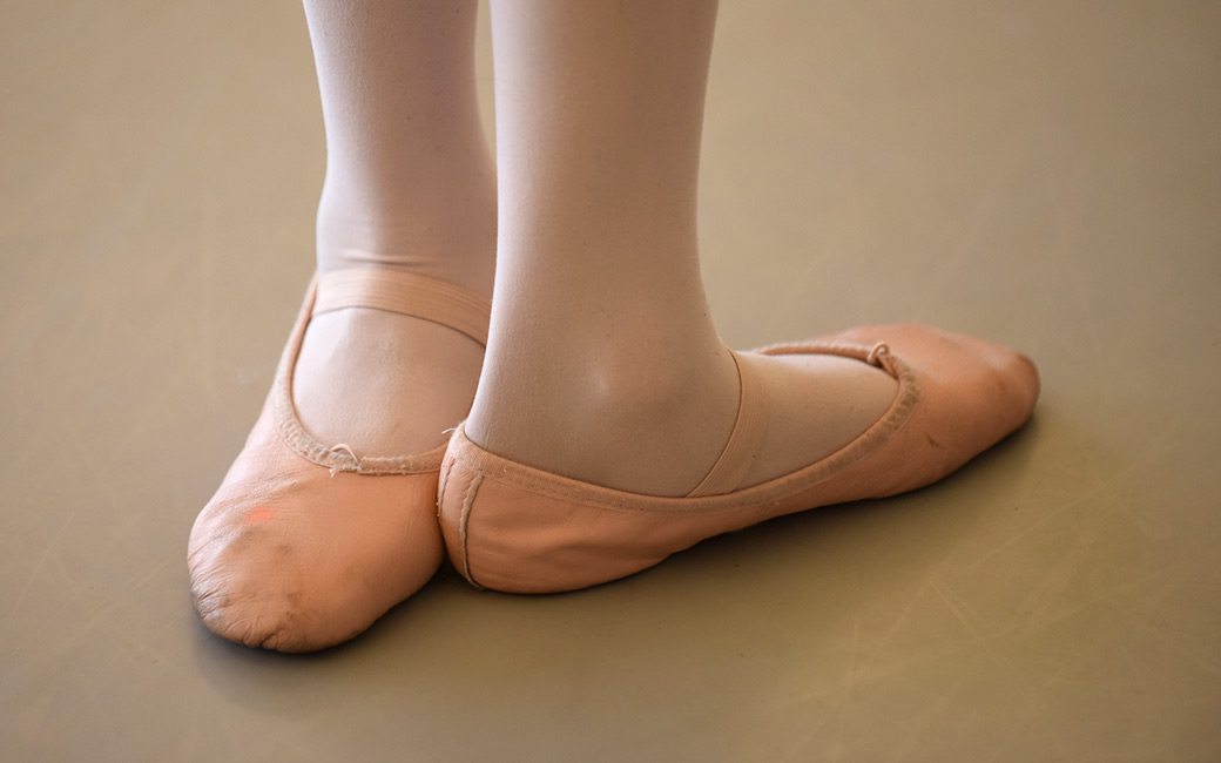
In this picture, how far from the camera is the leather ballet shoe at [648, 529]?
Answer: Looks like 59.7 centimeters.
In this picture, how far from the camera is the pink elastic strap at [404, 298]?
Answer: Looks like 64.2 centimeters.
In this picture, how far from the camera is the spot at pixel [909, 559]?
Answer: Looks like 61.0 centimeters.
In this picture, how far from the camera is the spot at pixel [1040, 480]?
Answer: Looks like 64.4 centimeters.
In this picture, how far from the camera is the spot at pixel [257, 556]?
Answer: Looks like 57.6 centimeters.
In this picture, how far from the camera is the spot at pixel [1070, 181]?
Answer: Looks like 86.2 centimeters.
